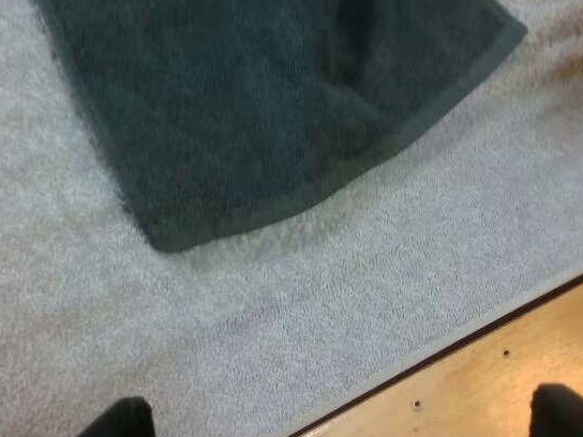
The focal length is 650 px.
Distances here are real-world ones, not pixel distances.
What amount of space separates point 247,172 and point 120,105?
0.255 feet

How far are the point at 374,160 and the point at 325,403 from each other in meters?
0.148

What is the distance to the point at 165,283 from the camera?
0.355 meters

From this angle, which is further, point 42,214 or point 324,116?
point 324,116

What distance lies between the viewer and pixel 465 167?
16.46 inches

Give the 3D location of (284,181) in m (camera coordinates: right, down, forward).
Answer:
(-0.004, -0.022, 0.383)

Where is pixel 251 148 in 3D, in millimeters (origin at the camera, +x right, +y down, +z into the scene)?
(-23, -41, 381)

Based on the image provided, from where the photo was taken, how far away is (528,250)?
42.2cm

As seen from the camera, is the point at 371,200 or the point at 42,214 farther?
the point at 371,200

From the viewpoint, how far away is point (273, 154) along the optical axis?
1.258 feet

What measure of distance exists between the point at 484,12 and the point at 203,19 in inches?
7.37

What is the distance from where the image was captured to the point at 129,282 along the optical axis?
349mm

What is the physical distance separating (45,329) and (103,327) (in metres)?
0.027

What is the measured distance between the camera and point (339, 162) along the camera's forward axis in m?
0.394

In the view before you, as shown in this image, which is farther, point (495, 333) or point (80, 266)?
point (495, 333)

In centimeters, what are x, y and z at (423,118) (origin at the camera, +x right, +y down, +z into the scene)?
(8.4, -6.4, 41.4)

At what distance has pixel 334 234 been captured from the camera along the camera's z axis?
387 millimetres

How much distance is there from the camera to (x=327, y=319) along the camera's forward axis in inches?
14.85

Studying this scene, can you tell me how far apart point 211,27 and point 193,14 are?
12 mm

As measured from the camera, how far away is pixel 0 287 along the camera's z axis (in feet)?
1.088
